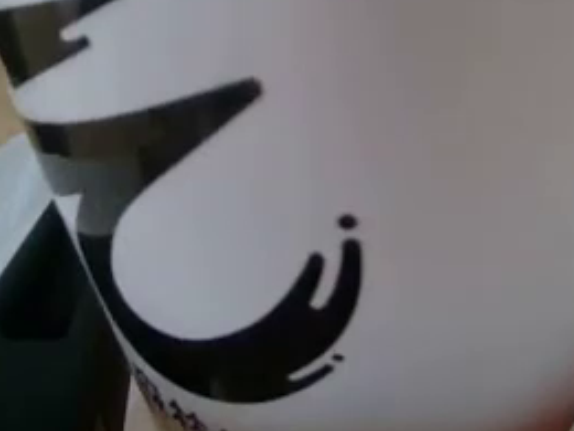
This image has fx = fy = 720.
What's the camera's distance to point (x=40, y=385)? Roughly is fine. 0.08 meters
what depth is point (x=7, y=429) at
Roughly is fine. 0.07 meters
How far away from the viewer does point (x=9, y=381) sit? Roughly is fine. 0.08 meters
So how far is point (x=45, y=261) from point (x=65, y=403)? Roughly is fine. 0.02 meters
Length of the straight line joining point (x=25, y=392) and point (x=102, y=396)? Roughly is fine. 0.01 meters
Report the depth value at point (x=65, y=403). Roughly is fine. 0.07 meters
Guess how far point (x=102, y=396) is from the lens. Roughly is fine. 0.08 meters
